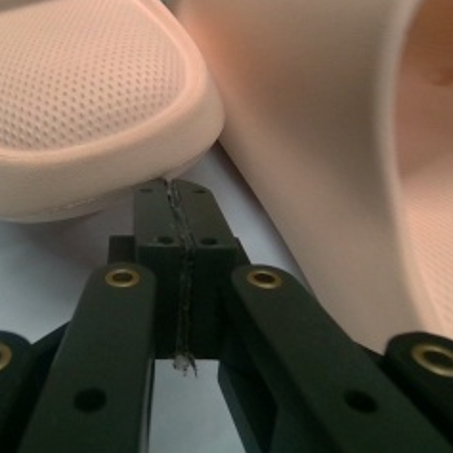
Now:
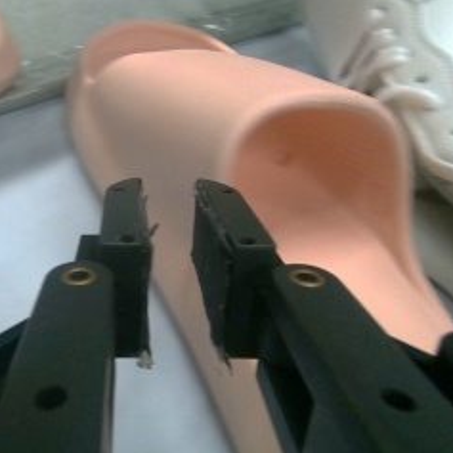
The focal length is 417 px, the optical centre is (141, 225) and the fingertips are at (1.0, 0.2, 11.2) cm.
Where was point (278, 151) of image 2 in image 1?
[434, 69]
